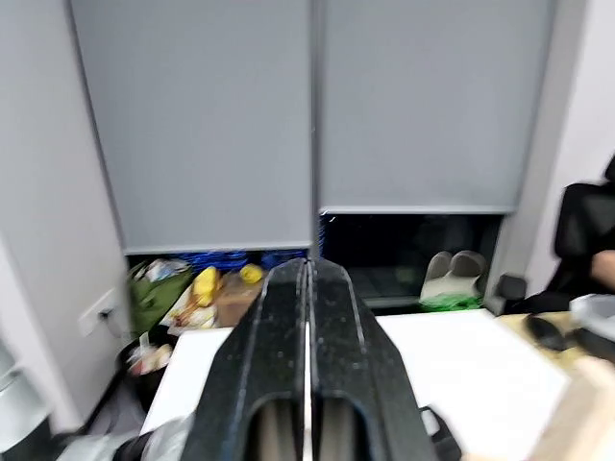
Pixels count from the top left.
The picture puts the spot at pixel 554,324 at a depth of 0.642 metres.
The picture puts the spot at pixel 327,181 at a depth of 1.409 metres.
Looking through the camera, the spot at pixel 26,325 is about 0.908 metres away.
The z-distance from the camera to the spot at pixel 285,323 is 0.064 metres.
